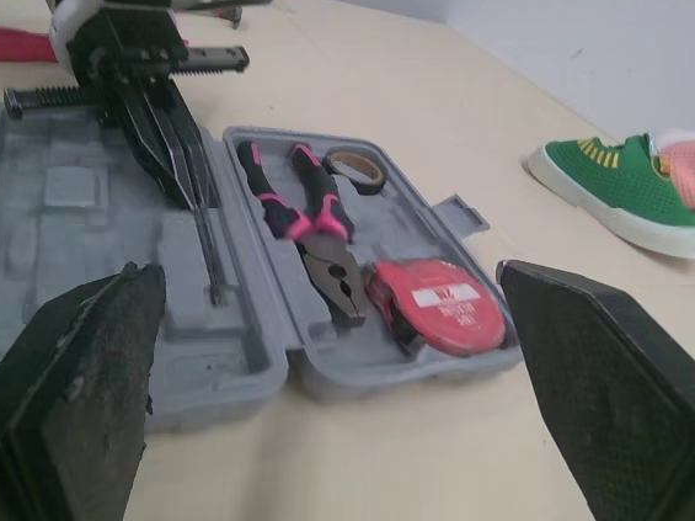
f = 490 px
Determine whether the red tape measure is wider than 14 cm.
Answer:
no
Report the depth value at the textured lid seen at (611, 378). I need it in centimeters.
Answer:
6.6
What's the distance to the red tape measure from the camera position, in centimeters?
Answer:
22.3
